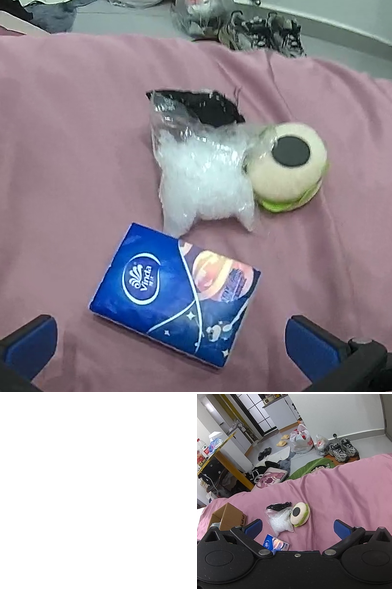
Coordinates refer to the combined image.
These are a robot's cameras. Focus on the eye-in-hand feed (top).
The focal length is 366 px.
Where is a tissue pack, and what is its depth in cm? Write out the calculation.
Location: (176, 295)
Edge pixels: (110, 263), (242, 322)
Size in the image = √((242 - 110)² + (322 - 263)²) = 145 px
True size ≈ 6.8 cm
Distance from the camera = focal length · true size / size in the image = 366 · 6.8 / 145 = 17.2 cm
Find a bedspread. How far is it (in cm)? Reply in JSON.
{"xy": [347, 273], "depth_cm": 19.7}
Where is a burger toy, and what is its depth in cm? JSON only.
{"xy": [288, 168], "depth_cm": 20.4}
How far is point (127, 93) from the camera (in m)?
0.250
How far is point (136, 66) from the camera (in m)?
0.264
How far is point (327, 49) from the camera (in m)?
1.096
